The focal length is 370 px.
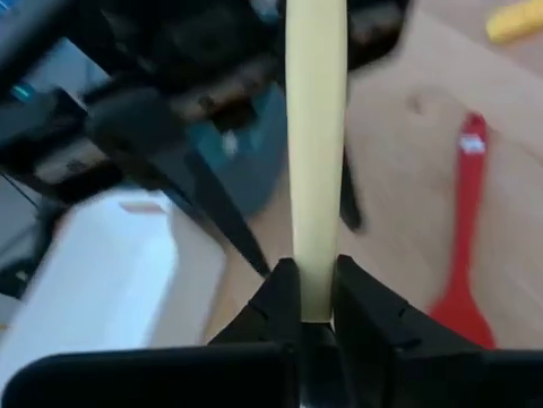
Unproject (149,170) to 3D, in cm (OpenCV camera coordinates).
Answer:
(-5.1, -1.4, 15.6)

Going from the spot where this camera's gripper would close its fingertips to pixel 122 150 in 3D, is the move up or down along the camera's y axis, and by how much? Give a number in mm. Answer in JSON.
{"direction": "up", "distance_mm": 40}

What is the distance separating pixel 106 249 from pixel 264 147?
0.662ft

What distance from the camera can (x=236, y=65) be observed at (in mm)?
156

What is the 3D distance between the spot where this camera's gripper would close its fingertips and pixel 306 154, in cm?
3.7

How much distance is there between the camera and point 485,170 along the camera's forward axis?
0.794ft

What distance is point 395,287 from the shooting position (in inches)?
9.30

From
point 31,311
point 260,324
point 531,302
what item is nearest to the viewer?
point 260,324

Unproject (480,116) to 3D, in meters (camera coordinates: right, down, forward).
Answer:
(0.148, -0.062, 0.255)

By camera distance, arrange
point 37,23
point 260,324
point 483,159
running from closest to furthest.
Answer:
point 260,324, point 483,159, point 37,23

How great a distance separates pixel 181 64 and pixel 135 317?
27.7 cm

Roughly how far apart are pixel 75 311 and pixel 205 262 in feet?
0.464

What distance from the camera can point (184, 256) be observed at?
0.297 metres

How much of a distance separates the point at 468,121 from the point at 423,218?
7.7cm

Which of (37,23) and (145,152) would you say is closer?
(145,152)

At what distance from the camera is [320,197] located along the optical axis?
0.096m

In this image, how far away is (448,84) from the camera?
11.59 inches

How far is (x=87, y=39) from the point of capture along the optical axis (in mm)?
746

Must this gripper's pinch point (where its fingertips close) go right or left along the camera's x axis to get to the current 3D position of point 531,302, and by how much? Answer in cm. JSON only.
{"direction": "right", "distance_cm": 12.7}

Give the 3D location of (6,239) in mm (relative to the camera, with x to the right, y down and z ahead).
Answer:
(-1982, 267, 2763)

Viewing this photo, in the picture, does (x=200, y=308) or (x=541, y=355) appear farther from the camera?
(x=200, y=308)

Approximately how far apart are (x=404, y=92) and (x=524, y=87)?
8.9 cm

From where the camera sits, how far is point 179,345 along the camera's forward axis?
0.928 ft

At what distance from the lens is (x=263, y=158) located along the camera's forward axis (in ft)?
1.036

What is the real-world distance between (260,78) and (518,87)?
0.688 feet

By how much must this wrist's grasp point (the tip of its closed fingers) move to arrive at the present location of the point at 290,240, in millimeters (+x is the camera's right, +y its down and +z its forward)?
(2, 10, 194)
